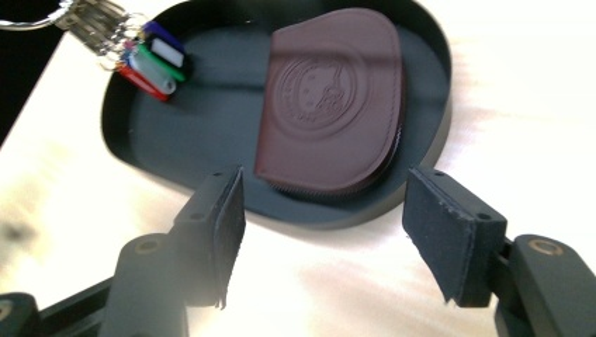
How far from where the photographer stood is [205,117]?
0.256 meters

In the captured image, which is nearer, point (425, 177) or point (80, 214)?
point (425, 177)

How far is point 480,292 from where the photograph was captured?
75 mm

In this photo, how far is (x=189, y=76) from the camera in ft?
0.929

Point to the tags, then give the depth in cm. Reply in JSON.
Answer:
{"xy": [151, 59], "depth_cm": 25.4}

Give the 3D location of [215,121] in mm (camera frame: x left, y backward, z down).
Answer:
(67, -250, -38)

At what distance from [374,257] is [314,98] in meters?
0.095

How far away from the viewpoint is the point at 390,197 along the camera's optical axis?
0.511 ft

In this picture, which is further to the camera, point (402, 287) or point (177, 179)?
point (177, 179)

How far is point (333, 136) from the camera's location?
16.7 centimetres

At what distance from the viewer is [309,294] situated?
0.174 m

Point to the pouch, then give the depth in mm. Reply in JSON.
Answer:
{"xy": [335, 98], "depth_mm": 171}

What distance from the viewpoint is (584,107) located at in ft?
0.467

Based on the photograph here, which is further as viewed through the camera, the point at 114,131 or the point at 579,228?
the point at 114,131

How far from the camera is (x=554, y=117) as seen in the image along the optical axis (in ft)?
0.481

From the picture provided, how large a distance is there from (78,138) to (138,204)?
0.152 metres

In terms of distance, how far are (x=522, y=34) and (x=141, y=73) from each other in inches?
10.68

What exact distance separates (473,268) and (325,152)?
10.4cm

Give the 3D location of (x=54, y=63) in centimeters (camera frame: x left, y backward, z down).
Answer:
(35.1, -43.8, -15.1)
